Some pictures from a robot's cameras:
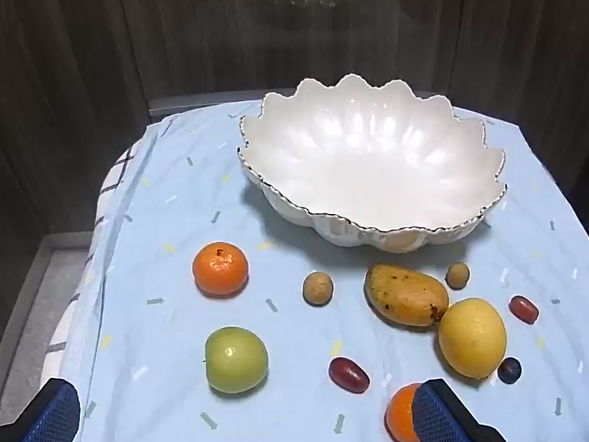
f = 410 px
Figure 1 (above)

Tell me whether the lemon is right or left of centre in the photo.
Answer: Right
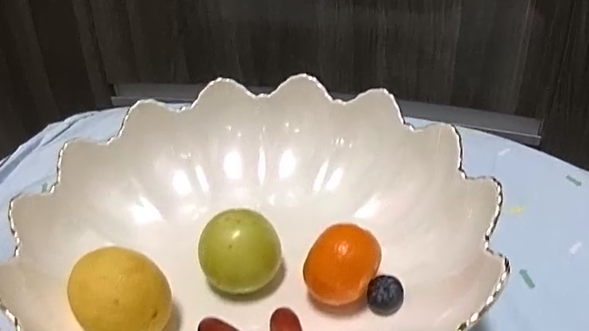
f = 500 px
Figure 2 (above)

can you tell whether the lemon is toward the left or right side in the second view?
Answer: Left
